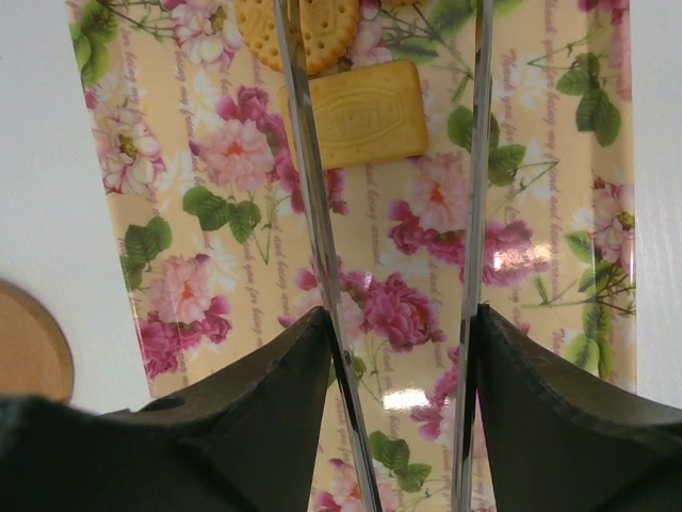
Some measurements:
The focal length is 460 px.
Input: Given that the rectangular biscuit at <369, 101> won't move, must the floral tray at <203, 189> go left or right to reach it?
Output: right
Input: To bring the rectangular biscuit over to the floral tray at <203, 189>, does the robot need to move it down or up in the image?
Output: down
